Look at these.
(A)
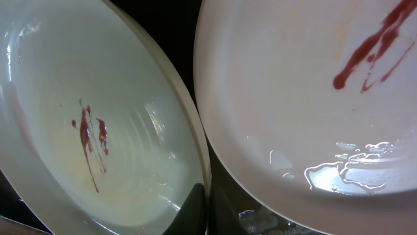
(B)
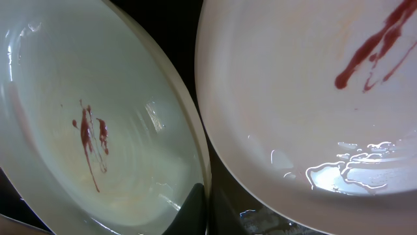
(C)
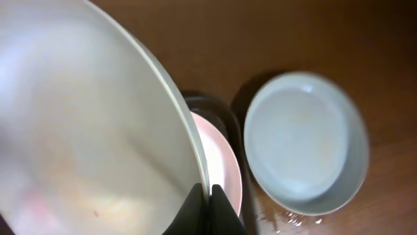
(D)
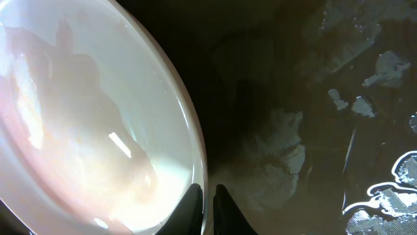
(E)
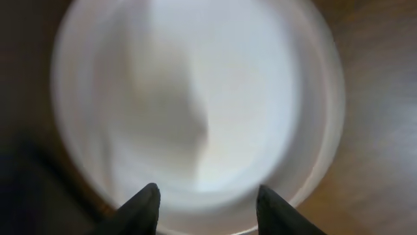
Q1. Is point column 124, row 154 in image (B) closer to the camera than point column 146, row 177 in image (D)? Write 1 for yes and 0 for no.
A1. 0

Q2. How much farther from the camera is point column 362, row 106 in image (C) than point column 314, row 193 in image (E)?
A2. 185 mm

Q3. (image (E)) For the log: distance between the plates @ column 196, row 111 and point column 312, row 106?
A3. 83 mm

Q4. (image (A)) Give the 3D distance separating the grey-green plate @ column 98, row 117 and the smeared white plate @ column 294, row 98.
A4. 122 mm

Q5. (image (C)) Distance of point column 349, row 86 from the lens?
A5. 345 mm

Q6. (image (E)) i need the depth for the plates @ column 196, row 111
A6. 165 mm

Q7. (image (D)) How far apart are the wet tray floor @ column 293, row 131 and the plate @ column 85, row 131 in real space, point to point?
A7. 116 mm

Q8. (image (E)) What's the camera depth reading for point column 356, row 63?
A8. 130 mm

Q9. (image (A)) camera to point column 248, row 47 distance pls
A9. 113 mm

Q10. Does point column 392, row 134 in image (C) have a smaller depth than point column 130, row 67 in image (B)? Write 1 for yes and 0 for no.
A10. 0

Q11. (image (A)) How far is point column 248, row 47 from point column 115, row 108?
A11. 88 mm

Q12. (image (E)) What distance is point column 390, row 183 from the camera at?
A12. 140 mm

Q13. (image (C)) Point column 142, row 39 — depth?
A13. 287 mm

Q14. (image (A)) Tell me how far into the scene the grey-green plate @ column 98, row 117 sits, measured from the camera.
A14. 138 mm

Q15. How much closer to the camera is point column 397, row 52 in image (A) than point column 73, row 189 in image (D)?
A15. 49 mm

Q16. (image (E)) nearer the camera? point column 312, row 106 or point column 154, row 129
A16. Point column 312, row 106

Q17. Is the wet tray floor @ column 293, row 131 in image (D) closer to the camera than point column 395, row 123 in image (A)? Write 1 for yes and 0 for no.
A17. 1

